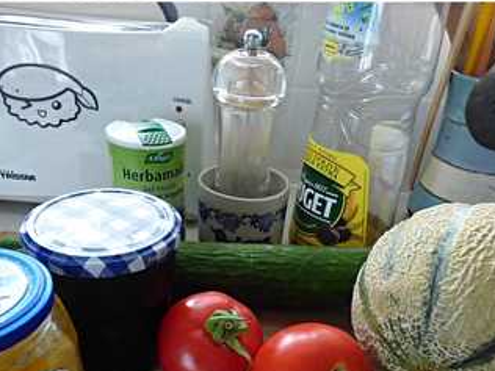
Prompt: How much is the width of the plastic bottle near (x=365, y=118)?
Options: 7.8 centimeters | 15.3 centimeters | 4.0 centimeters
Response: 7.8 centimeters

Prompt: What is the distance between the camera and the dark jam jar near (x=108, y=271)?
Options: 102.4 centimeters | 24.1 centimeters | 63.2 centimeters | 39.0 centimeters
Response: 39.0 centimeters

